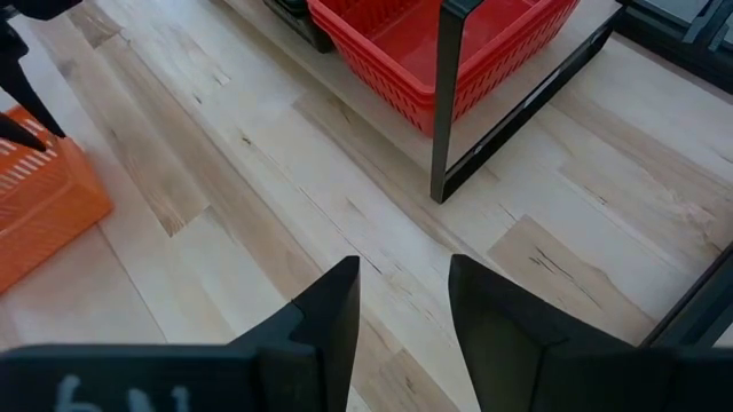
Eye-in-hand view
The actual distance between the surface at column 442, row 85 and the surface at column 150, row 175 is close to thirty centimetres.
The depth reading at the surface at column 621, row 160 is twenty-nine centimetres.
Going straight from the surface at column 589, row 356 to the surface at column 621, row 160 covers thirty centimetres.
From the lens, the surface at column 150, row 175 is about thirty-five centimetres away.
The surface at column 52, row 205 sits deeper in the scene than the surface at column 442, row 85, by twelve centimetres.
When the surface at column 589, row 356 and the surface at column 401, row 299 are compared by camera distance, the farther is the surface at column 401, row 299.
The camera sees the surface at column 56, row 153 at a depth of thirty centimetres.
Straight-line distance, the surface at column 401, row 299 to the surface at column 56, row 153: thirty centimetres.
